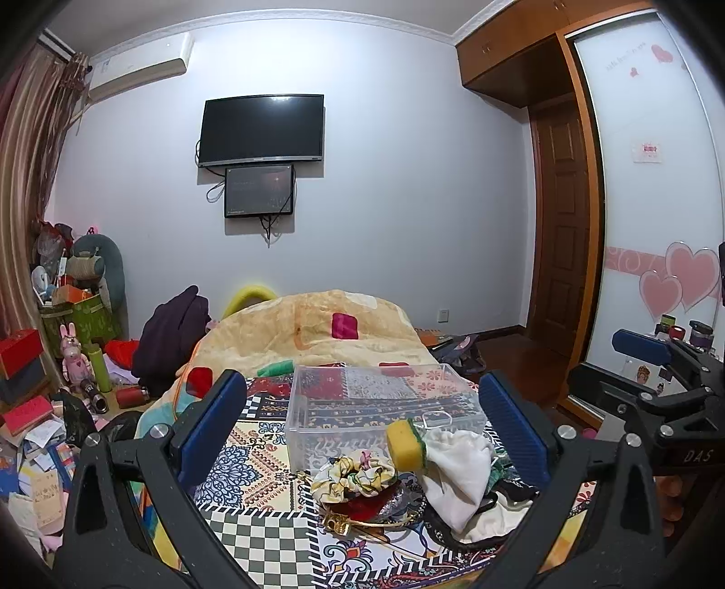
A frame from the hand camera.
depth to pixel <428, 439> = 27 cm
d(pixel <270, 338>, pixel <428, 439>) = 63 cm
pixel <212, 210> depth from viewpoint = 140 cm
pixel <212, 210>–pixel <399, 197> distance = 115 cm
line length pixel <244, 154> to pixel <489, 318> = 212 cm
